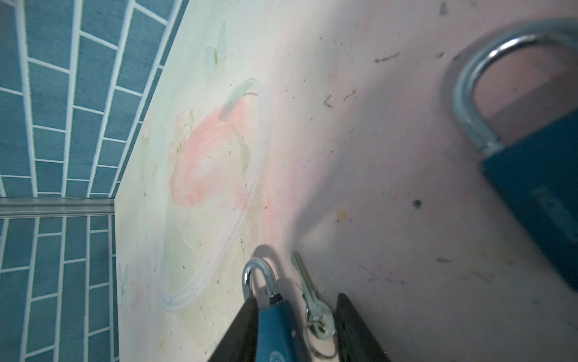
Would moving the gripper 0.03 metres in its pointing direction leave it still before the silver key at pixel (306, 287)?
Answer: No
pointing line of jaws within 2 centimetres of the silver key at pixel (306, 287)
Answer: Yes
